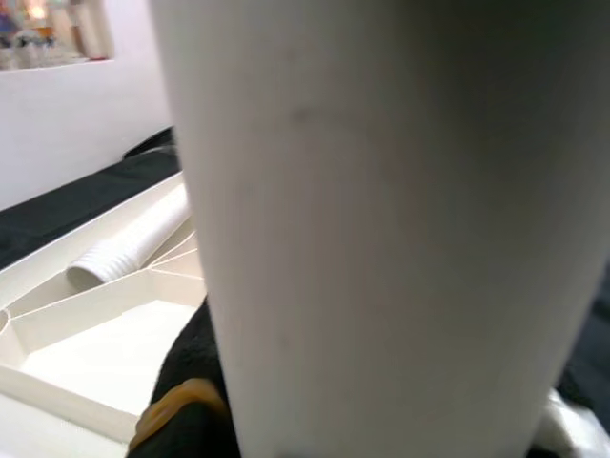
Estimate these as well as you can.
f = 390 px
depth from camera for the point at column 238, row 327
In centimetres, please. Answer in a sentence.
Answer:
That's 6.3 cm.
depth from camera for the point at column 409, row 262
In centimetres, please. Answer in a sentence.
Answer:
That's 5.0 cm.
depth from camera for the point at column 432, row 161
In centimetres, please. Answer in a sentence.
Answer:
That's 4.5 cm.
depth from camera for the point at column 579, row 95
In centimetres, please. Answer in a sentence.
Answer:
That's 4.3 cm.
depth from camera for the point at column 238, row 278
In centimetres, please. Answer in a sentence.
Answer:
That's 5.9 cm.
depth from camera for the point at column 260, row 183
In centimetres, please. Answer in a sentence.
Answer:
That's 5.1 cm.
